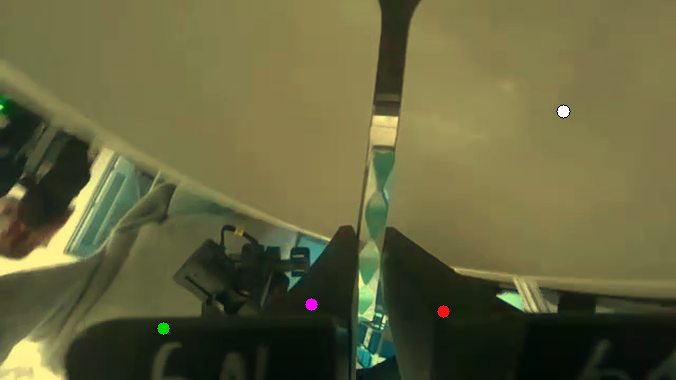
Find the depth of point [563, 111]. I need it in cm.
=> 14.7 centimeters.
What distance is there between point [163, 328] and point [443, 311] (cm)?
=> 4.5 centimeters.
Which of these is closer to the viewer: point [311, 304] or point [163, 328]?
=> Point [163, 328].
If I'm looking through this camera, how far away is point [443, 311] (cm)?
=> 6.0 centimeters.
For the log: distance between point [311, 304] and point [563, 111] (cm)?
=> 14.5 centimeters.
